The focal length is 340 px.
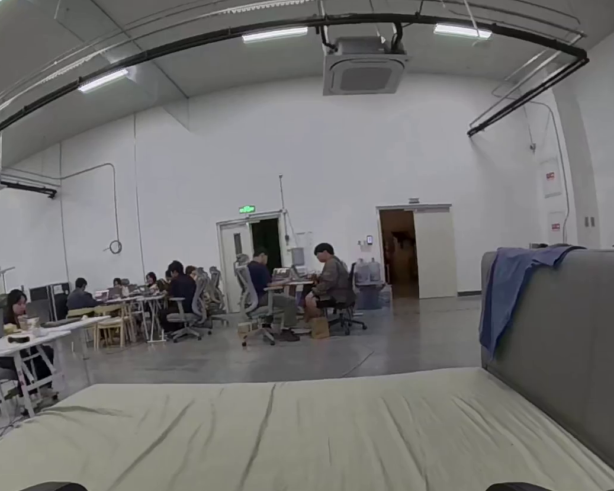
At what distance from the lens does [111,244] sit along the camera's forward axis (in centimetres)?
756.8

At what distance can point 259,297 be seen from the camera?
425.1cm

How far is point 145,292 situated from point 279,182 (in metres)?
3.760

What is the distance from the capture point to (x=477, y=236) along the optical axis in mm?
7262

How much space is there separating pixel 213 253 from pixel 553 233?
7.989 meters

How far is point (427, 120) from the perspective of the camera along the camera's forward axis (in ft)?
24.413

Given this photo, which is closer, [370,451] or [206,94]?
[370,451]

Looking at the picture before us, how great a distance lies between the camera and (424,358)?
3194 millimetres

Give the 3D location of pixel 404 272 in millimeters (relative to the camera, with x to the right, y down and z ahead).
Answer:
(2221, 549, 7465)

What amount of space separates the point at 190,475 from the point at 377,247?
694.7 centimetres

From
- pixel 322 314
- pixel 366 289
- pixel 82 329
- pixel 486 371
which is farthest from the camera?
pixel 366 289

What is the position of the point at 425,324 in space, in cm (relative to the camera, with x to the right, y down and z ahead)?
(179.0, 111.7, 475.4)

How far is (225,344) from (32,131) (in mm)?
7802

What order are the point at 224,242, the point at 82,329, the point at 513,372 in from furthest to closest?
the point at 224,242
the point at 82,329
the point at 513,372

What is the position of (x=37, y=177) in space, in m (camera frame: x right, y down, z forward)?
(-7.681, -2.455, 7.729)

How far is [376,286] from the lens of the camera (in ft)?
20.862

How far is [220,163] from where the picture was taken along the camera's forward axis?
298.26 inches

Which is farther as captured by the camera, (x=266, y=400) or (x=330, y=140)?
(x=330, y=140)

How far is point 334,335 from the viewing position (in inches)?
175.64

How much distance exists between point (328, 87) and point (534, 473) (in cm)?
466.4

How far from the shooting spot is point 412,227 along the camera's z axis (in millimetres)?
7487

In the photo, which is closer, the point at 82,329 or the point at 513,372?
the point at 513,372

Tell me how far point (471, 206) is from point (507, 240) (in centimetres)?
120.9
